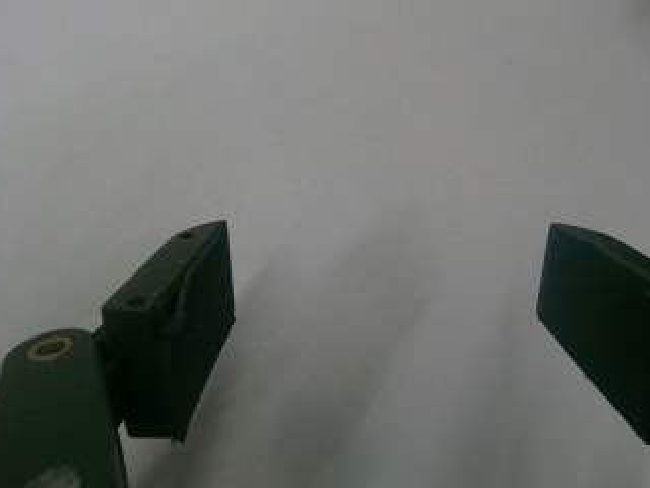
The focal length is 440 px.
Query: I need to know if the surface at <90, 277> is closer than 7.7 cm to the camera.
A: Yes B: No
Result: B
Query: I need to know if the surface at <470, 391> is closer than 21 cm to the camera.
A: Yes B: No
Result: A
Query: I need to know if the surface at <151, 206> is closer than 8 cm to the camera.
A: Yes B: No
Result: B
